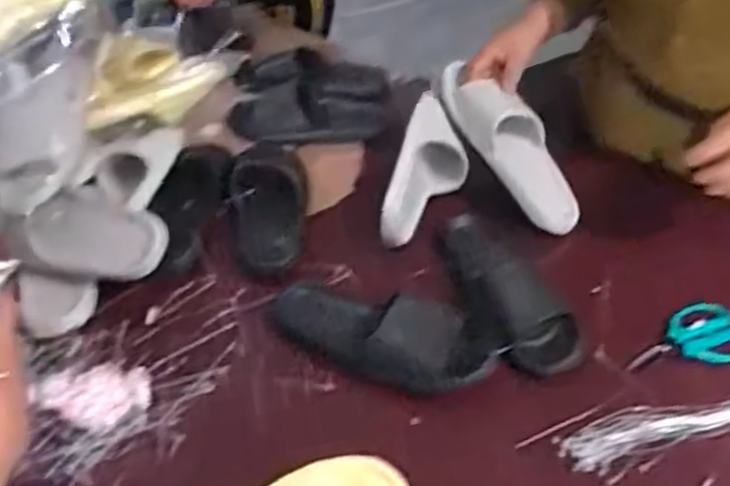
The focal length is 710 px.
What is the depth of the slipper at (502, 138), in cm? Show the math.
Opposite edges: (450, 63), (576, 224)
Actual size parallel to the image plane ~ 28.3 cm
Size in the image = sqrt((576 - 450)**2 + (224 - 63)**2) = 204 px
Depth = focal length * actual size / size in the image = 710 * 28.3 / 204 = 98.5 cm
